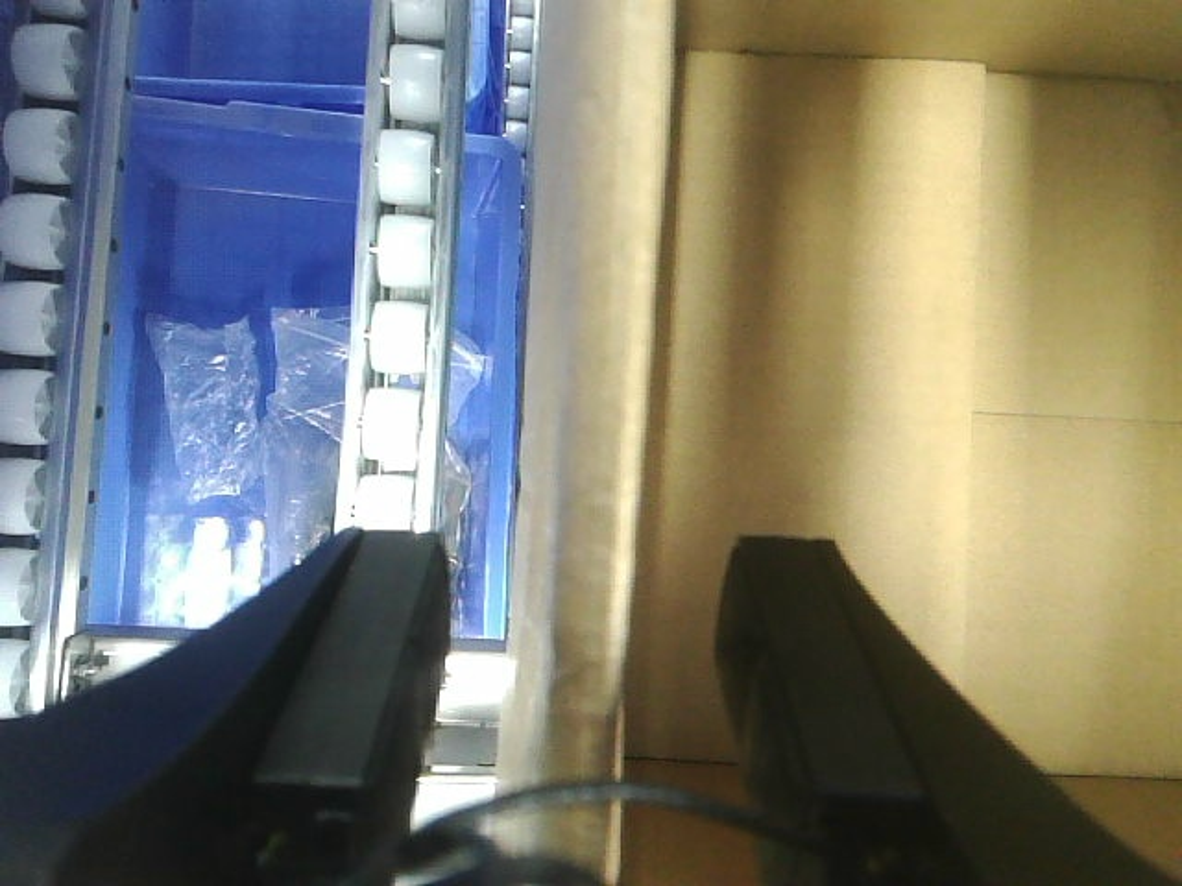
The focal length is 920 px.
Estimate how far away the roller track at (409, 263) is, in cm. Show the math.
Physical size ≈ 4.2 cm
Opposite edges: (355, 260), (450, 266)
Size in the image = √((450 - 355)² + (266 - 260)²) = 95 px
Distance from the camera = focal length · physical size / size in the image = 920 · 4.2 / 95 = 40.7 cm
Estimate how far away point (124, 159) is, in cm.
41.5
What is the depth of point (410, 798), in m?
0.099
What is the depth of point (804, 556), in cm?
11.4
